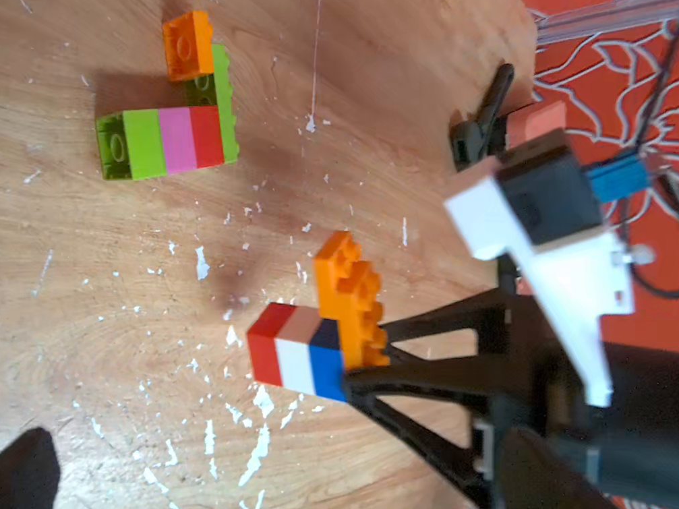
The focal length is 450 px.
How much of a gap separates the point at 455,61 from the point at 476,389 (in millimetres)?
447

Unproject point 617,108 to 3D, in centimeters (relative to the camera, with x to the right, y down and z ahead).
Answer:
(46.5, -23.7, 82.2)

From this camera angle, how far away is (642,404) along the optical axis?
0.683 feet

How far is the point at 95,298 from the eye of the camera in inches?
8.91

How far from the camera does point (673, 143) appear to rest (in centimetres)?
77.9

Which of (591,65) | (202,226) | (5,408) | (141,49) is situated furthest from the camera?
(591,65)

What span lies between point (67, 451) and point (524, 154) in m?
0.248

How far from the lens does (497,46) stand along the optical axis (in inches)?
26.48

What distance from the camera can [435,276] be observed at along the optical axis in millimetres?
546

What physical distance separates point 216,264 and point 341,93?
0.184 metres

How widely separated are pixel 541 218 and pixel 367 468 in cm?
33.8

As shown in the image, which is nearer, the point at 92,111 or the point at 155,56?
the point at 92,111

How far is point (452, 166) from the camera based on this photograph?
56.6cm

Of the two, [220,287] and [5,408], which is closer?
[5,408]

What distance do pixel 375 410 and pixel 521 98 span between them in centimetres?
66.1

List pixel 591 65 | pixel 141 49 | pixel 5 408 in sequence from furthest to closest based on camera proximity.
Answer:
pixel 591 65 → pixel 141 49 → pixel 5 408

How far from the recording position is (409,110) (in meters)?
0.476

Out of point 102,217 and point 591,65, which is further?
point 591,65

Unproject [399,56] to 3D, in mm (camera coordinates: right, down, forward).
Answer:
(59, -190, 455)

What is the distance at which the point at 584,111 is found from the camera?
33.38 inches

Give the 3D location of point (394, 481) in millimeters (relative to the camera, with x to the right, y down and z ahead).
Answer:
(50, 208, 494)

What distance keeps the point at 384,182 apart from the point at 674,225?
21.98 inches

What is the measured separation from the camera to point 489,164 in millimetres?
193
